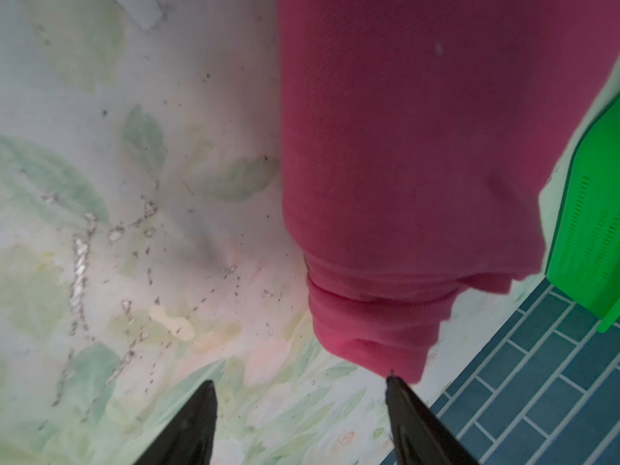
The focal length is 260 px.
From the look of it, the surface at [247, 259] is 5 inches from the camera.
From the look of it, the surface at [130, 379] is 5 inches from the camera.
Of the surface at [524, 421] and the surface at [115, 28], the one nearer the lens is the surface at [115, 28].
The distance between the lens and the surface at [23, 86] is 3 inches.
From the look of it, the surface at [196, 232] is 5 inches from the camera.
The surface at [130, 379] lies at a distance from the surface at [196, 232] of about 3 inches.
